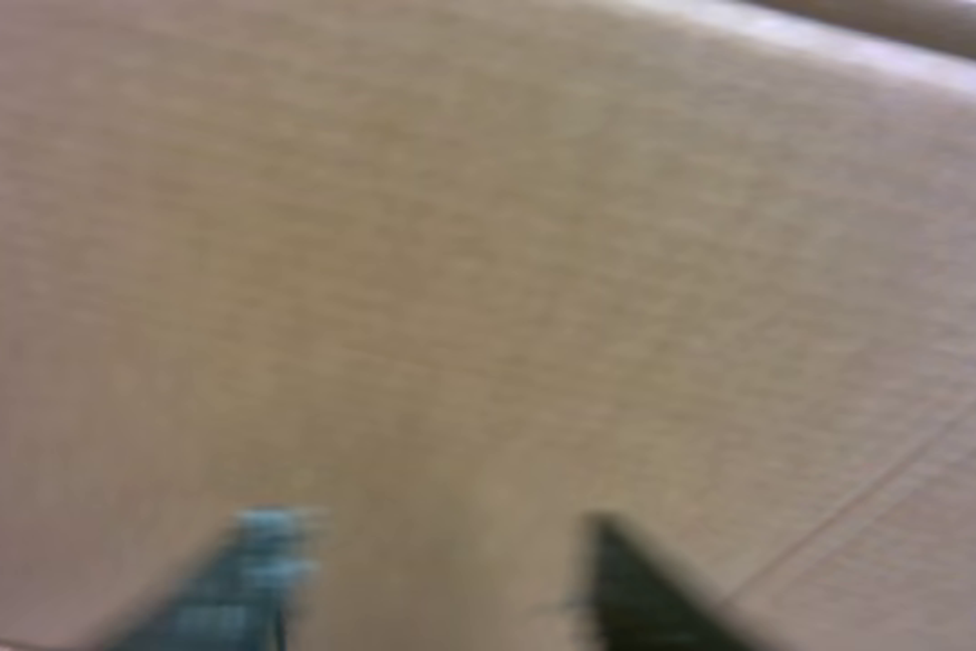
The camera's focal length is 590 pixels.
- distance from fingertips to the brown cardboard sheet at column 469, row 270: 0.08 metres
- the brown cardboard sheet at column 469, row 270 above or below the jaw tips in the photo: above
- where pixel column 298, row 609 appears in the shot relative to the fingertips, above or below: below
